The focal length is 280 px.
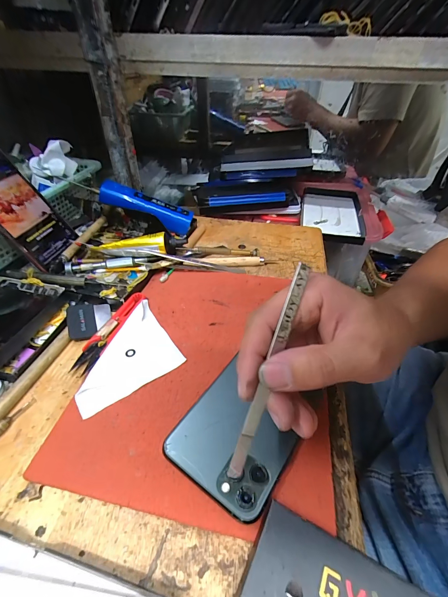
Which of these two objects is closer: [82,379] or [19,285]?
[82,379]

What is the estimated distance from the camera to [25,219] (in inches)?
12.54

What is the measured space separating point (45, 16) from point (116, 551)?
0.536m

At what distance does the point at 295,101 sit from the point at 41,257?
886mm

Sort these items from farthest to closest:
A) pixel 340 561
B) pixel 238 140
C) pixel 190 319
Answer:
1. pixel 238 140
2. pixel 190 319
3. pixel 340 561

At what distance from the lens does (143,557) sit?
161 mm

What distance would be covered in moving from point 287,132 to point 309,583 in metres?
0.695

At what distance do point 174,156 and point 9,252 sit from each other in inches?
24.45

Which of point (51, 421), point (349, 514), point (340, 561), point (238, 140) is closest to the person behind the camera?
point (340, 561)

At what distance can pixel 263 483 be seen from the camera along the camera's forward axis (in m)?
0.176

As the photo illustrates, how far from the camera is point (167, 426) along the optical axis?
0.692 ft

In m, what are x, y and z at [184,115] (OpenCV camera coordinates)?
(-0.104, -0.490, 0.758)

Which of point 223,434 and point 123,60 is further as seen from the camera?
point 123,60

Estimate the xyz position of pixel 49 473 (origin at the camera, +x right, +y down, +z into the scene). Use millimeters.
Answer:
(-116, 116, 189)

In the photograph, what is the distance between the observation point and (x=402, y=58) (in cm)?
30.1

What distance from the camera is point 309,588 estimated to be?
13.9cm

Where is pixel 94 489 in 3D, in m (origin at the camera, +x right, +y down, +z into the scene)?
(-0.084, 0.123, 0.183)

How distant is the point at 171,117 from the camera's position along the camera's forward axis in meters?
0.743

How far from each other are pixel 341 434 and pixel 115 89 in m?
0.440

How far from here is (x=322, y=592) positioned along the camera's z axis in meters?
0.138

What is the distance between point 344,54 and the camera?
308 millimetres

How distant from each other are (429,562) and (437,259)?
1.011 feet

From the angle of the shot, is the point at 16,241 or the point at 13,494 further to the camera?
the point at 16,241
